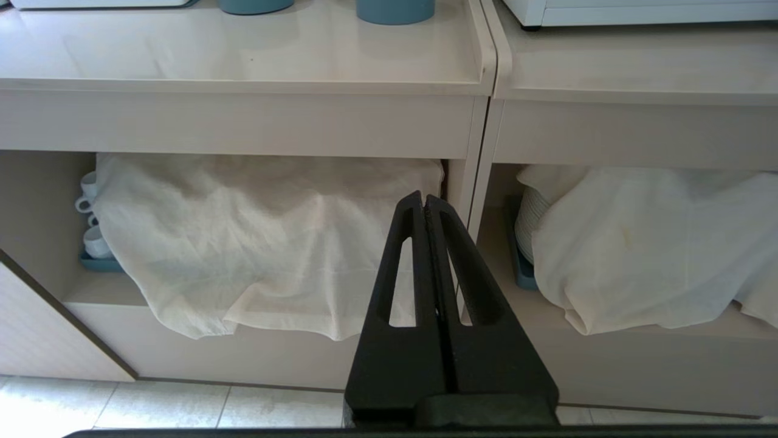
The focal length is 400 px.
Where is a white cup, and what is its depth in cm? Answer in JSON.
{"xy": [95, 245], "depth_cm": 84.3}
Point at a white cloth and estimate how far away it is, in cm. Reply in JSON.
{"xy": [244, 235], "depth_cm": 76.2}
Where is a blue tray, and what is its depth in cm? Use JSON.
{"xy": [523, 266], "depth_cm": 82.6}
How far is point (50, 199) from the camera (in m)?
0.798
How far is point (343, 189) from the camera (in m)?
0.726
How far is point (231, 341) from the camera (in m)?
0.891
